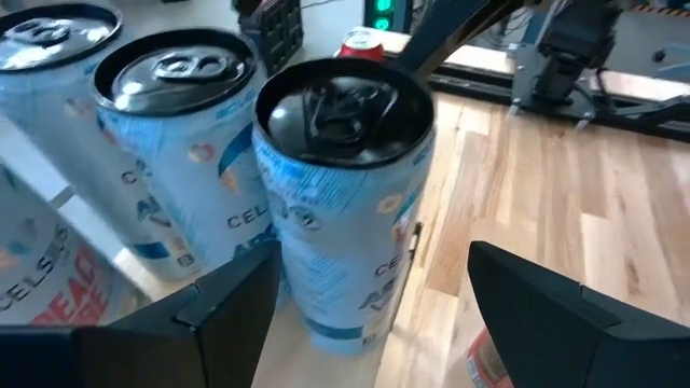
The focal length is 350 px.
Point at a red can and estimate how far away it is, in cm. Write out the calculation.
Location: (362, 46)
Edges: (343, 41), (383, 47)
Size in pixels = √((383 − 343)² + (47 − 41)²) = 40 px
Real size ≈ 5.7 cm
Distance = focal length × real size ÷ size in pixels = 350 × 5.7 ÷ 40 = 49.9 cm
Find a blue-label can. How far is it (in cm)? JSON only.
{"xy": [178, 82], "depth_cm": 11.4}
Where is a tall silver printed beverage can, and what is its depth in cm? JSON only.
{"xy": [343, 129], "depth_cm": 9.7}
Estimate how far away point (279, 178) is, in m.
0.096
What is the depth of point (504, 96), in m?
0.595
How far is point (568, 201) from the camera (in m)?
0.467
